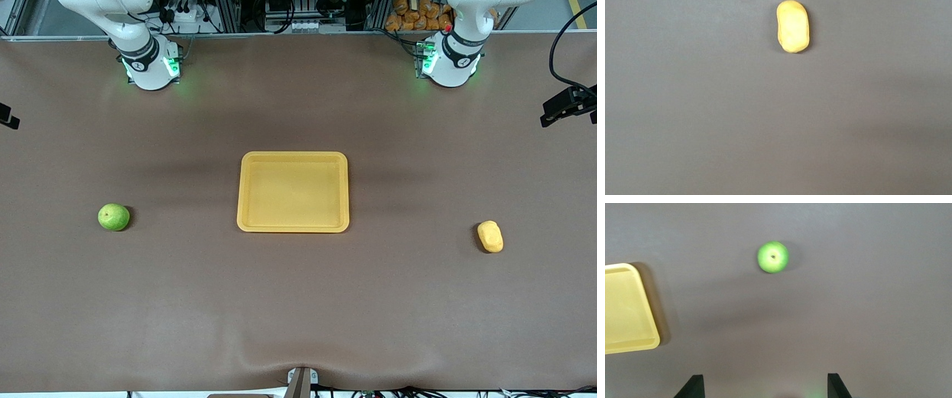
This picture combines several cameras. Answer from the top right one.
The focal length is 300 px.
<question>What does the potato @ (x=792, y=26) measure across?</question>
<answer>5.9 centimetres</answer>
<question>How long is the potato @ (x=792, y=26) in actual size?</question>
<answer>9.2 centimetres</answer>
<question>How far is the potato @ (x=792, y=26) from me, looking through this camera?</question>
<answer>52.3 centimetres</answer>
